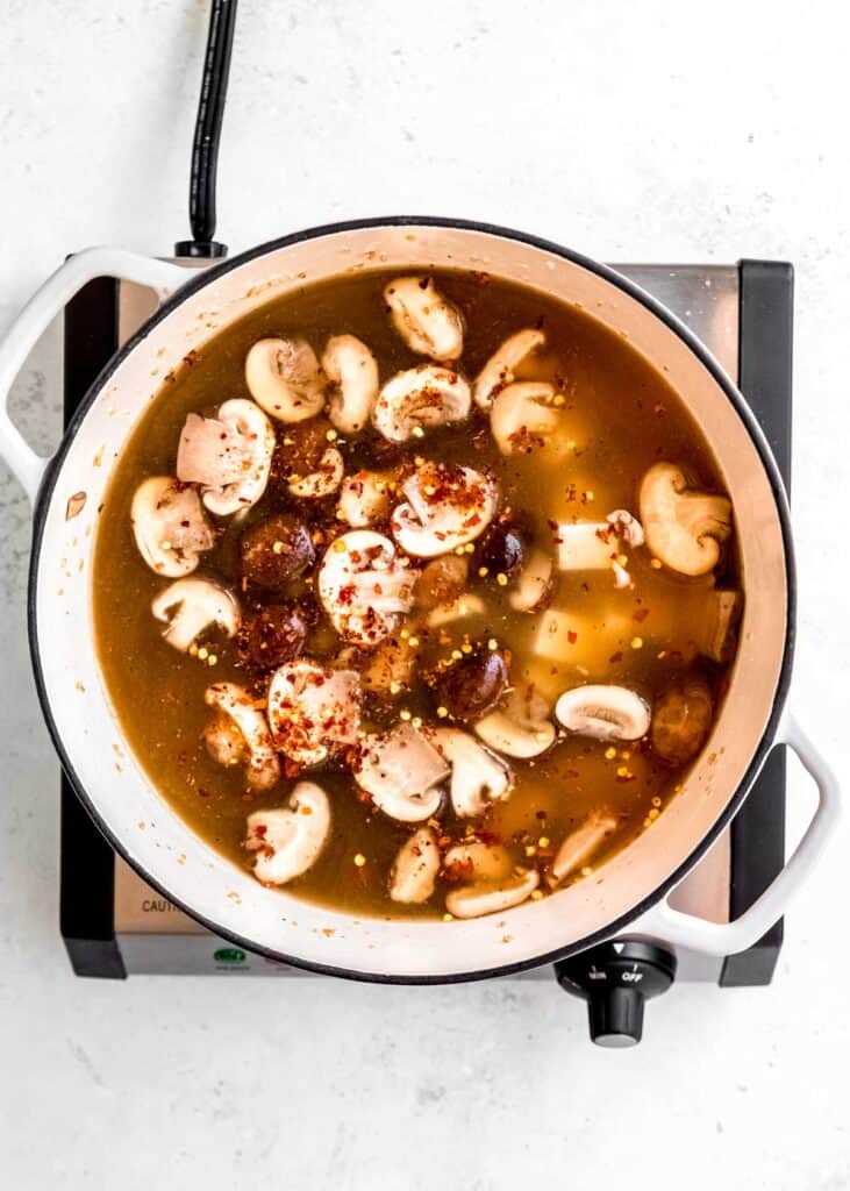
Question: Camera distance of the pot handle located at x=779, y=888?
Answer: 77.3 cm.

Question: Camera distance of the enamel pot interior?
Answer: 83.8 cm.

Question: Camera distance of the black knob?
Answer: 82.7 cm.

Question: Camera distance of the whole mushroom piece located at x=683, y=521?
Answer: 82.0 cm.

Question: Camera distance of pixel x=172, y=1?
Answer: 91.3 cm.

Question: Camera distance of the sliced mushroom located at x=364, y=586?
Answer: 83.3 cm.

